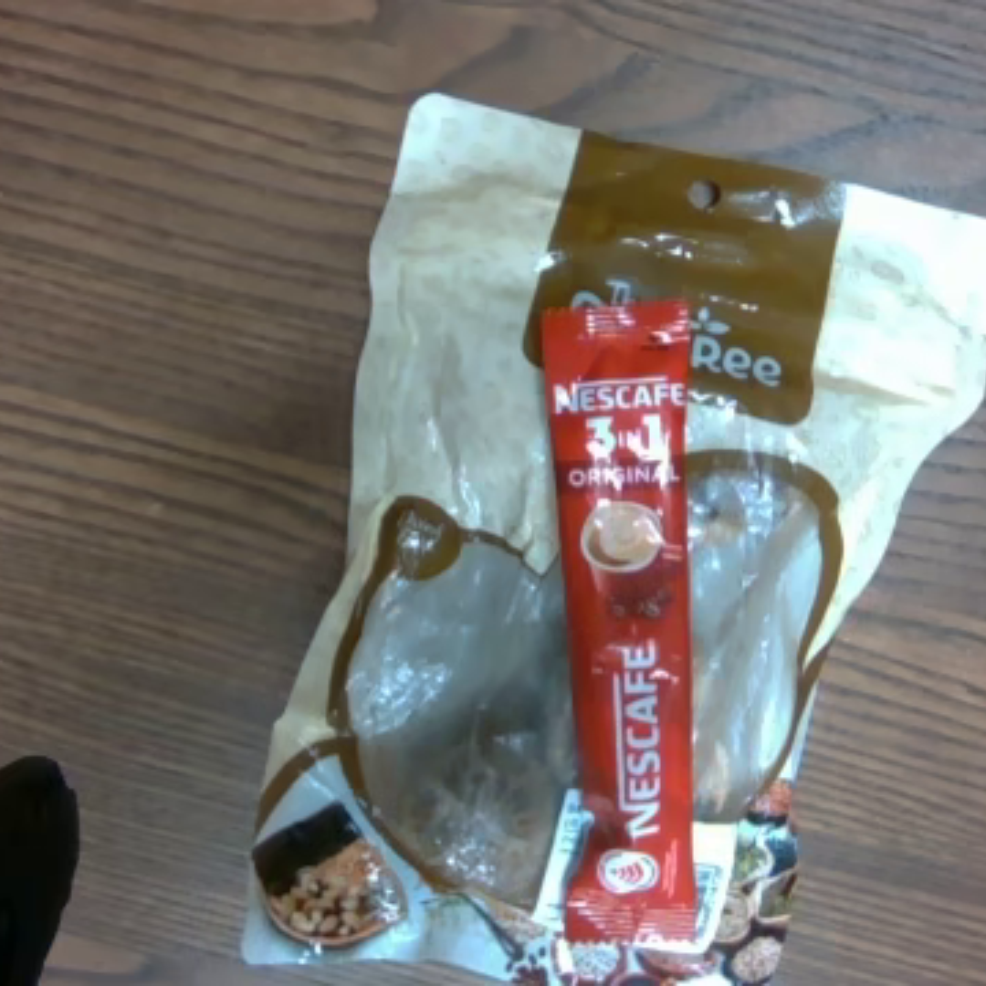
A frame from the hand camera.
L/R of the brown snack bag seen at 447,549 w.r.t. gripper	left
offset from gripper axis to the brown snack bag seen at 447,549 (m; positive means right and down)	-0.021, +0.039
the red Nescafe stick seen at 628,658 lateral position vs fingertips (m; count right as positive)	+0.023
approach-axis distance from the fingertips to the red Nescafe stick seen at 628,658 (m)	0.098
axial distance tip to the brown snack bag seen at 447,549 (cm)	12.5
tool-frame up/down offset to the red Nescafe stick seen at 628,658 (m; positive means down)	+0.053
